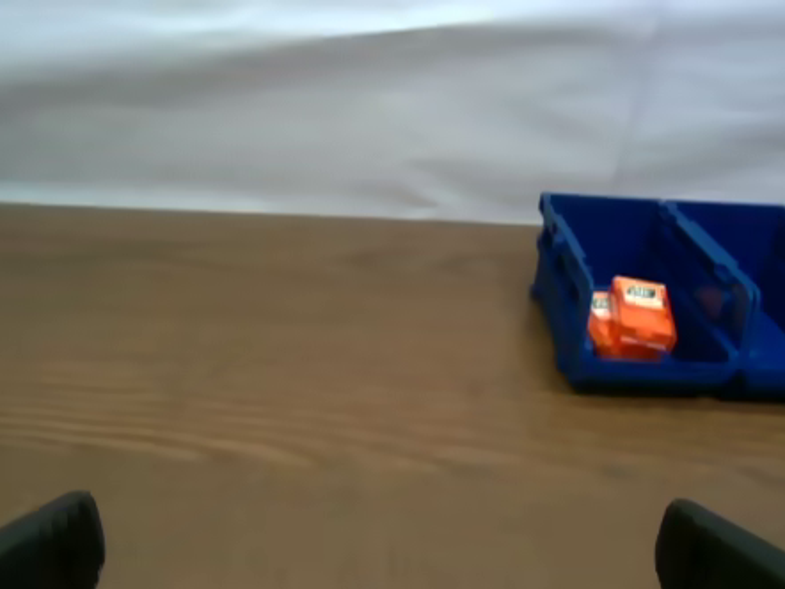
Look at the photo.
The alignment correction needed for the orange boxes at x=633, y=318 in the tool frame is 15.5 centimeters to the right and 9.1 centimeters down.
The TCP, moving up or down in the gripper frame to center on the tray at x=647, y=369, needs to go 11.4 centimeters down.
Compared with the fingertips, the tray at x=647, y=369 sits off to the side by 15.9 centimeters to the right.
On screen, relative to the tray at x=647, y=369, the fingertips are lower.
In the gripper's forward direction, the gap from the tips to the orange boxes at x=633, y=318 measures 27.4 centimeters.
